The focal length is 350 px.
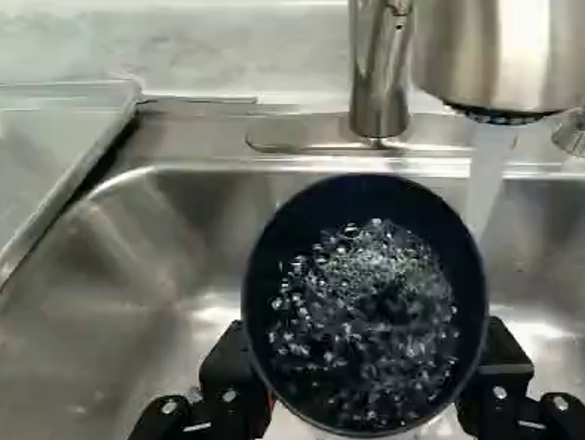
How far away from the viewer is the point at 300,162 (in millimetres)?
338

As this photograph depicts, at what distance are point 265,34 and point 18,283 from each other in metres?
0.301

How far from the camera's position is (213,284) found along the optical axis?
46.3 centimetres

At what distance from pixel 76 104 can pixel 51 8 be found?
94 millimetres

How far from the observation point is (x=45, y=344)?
0.303 meters

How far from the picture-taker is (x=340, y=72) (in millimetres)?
386

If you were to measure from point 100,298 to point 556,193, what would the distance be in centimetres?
42.3

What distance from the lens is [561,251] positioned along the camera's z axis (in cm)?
31.6

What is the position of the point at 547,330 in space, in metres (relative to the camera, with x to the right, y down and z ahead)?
(0.297, 0.130, 0.363)

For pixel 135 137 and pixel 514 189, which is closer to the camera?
pixel 514 189

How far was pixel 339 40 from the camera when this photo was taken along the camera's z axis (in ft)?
1.201

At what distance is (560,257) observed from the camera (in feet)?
1.051

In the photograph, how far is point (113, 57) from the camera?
1.434 ft

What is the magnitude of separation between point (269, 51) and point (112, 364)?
351mm

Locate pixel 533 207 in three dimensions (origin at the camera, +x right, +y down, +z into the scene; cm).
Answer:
(22.6, -1.2, 29.9)

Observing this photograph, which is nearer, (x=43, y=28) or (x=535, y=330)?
(x=535, y=330)

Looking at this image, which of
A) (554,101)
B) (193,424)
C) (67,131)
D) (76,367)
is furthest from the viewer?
(67,131)
